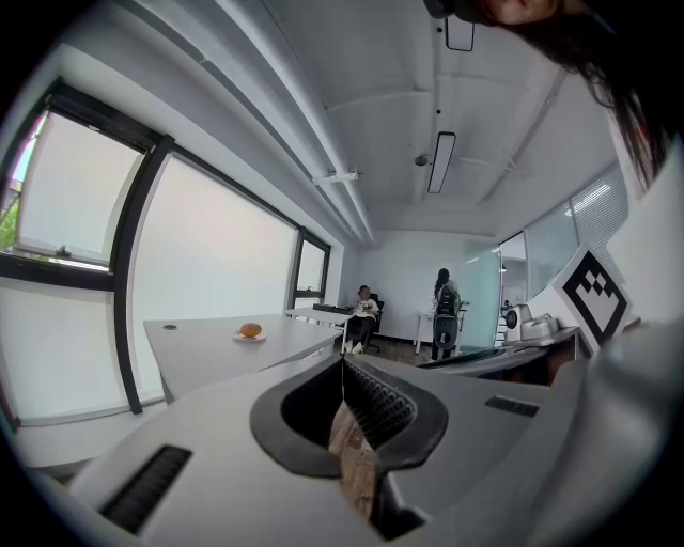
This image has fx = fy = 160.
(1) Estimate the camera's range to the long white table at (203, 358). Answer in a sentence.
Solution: From the lens, the long white table at (203, 358) is about 36.6 cm away.
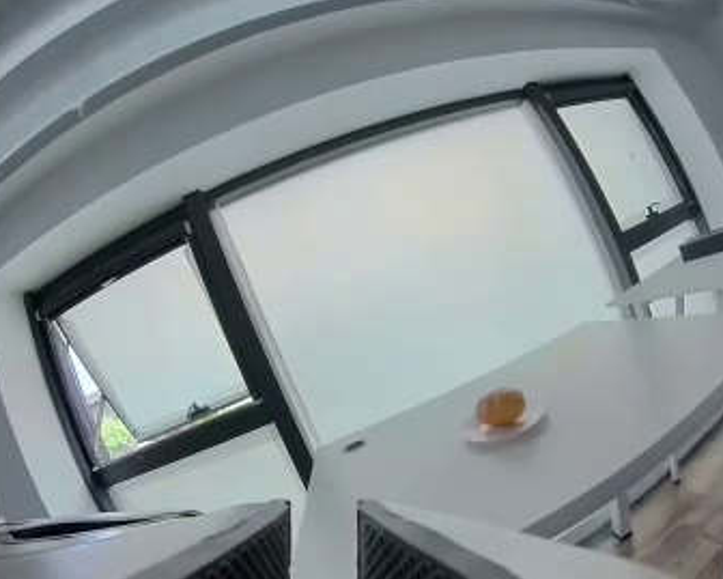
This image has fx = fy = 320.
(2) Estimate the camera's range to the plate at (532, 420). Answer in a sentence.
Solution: From the lens, the plate at (532, 420) is about 48.3 cm away.
